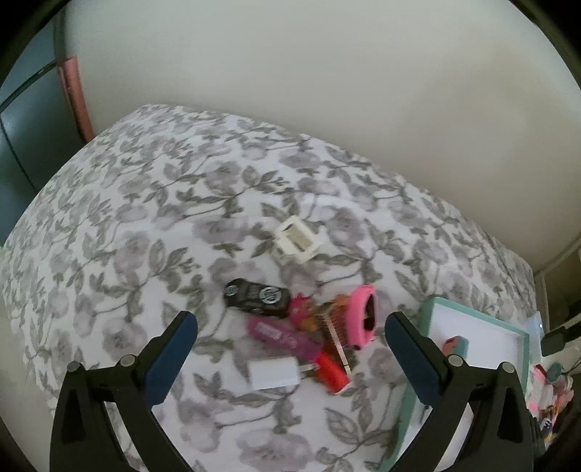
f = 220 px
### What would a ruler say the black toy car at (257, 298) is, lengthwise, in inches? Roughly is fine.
3 in, roughly.

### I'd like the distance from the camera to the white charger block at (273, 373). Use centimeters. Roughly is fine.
The depth is 17 cm.

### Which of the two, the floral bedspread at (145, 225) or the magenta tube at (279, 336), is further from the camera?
The more distant is the floral bedspread.

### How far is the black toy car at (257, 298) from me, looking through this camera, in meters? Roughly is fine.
It's about 0.22 m away.

